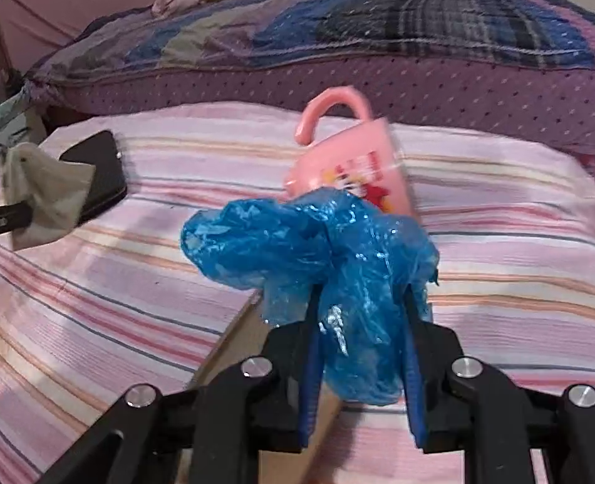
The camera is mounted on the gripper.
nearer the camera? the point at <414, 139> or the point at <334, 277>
the point at <334, 277>

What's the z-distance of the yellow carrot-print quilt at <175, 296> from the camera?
I can't spot any yellow carrot-print quilt.

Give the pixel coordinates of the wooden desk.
I can't find the wooden desk in this picture.

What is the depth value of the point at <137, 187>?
34.8 cm

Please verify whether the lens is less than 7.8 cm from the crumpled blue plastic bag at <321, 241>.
nope

